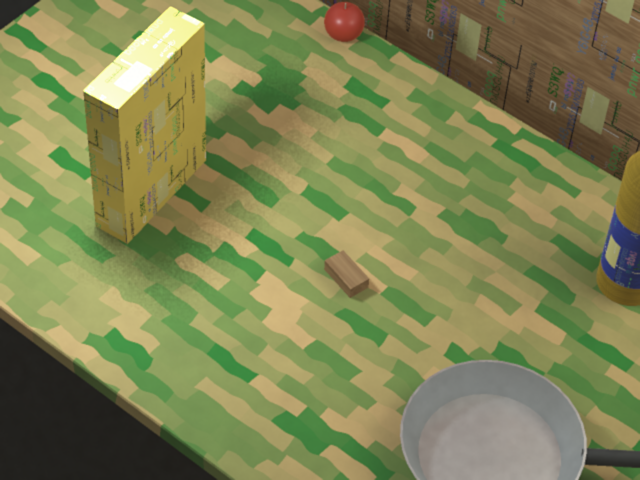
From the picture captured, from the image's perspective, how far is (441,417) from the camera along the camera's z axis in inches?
92.00

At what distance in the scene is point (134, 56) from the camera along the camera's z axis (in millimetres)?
2339

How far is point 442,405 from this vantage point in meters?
2.348

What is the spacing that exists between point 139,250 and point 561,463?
0.660 metres

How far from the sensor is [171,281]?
2.463 m

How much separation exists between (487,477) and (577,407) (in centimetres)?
17.1

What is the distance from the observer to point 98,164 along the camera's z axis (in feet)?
7.872

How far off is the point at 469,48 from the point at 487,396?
2.864 feet

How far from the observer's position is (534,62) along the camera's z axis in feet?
9.710

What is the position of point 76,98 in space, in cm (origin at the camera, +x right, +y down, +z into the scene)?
(-36.7, -21.3, 266.9)

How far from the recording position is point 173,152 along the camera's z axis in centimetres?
249.0

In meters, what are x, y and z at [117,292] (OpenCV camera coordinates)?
(-0.280, 0.072, 2.447)

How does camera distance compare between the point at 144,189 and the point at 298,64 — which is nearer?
the point at 144,189

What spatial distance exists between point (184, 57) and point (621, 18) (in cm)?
76.3

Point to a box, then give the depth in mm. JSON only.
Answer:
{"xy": [147, 124], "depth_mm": 2376}

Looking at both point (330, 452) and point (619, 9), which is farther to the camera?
point (619, 9)

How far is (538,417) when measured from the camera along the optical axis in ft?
7.688
